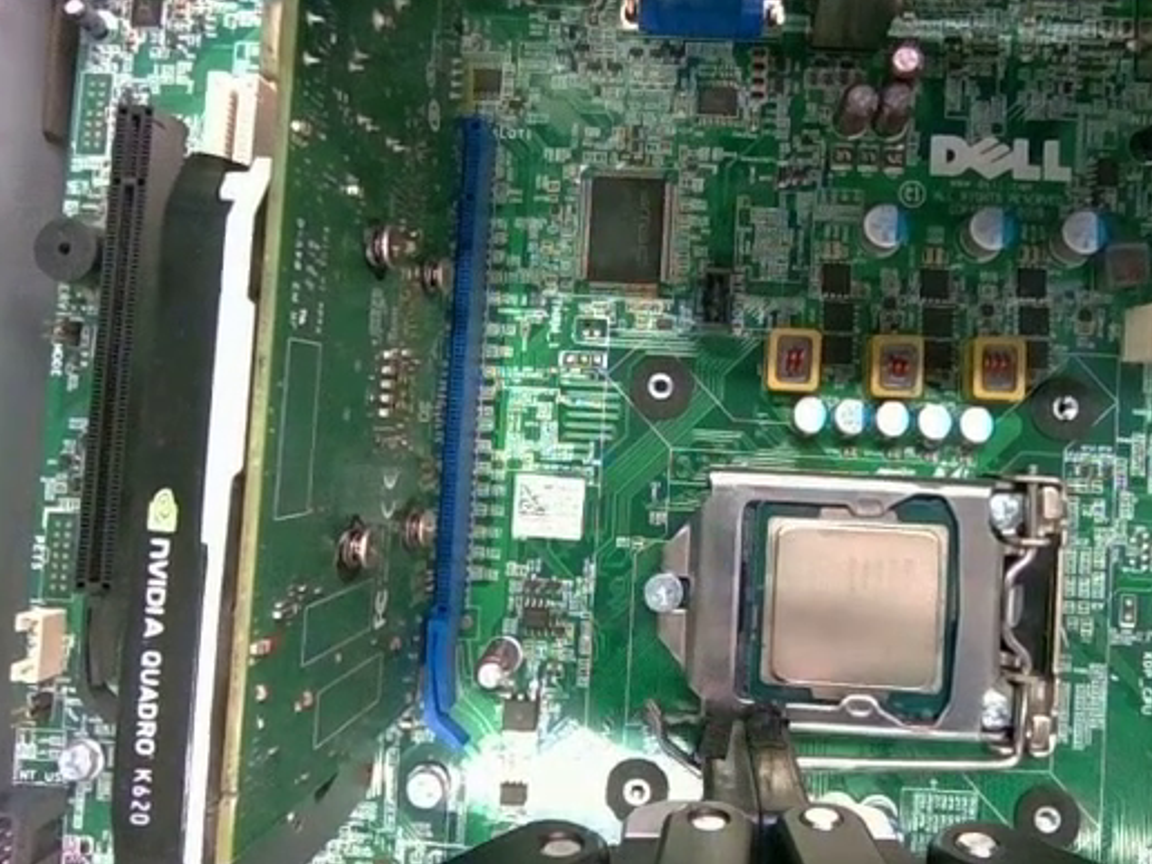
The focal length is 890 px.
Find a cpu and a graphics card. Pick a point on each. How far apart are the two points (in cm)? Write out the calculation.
Cpu: pixel (856, 606), depth ~ 15.8 cm
Graphics card: pixel (166, 510), depth ~ 9.6 cm
Gap across the image ~ 9.1 cm
Depth gap = 15.8 - 9.6 = 6.2 cm
Straight-line distance = sqrt(gap across the image**2 + depth gap**2) = sqrt(9.1**2 + 6.2**2) = 11.0 cm
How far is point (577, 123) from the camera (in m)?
0.169
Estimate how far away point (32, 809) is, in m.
0.159
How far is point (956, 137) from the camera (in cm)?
16.6
